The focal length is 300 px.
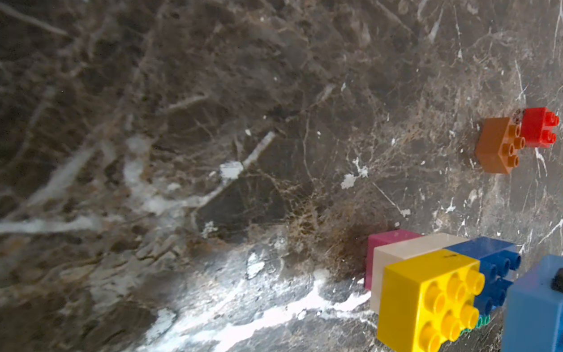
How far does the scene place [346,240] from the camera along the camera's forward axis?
0.521ft

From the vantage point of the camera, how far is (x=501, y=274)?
0.450ft

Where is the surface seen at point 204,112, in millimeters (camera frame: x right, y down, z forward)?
(-26, -21, 118)

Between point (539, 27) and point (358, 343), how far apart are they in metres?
0.33

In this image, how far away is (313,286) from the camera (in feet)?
0.49

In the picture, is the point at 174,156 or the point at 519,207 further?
the point at 519,207

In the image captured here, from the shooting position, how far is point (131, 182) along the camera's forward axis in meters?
0.11

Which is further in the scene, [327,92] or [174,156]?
[327,92]

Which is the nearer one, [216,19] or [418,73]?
[216,19]

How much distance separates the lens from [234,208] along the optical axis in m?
0.13

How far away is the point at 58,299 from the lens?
10.0 cm

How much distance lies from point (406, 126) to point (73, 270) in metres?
0.17

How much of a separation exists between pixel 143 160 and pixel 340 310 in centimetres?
11.9

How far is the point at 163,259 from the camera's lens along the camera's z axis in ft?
0.37

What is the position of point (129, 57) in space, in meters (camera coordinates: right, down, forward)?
(-0.045, -0.033, 0.107)

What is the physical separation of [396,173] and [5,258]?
16.8 centimetres

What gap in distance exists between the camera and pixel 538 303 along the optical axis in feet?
0.33

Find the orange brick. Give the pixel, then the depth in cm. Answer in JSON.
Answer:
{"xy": [498, 146], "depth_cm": 21.2}
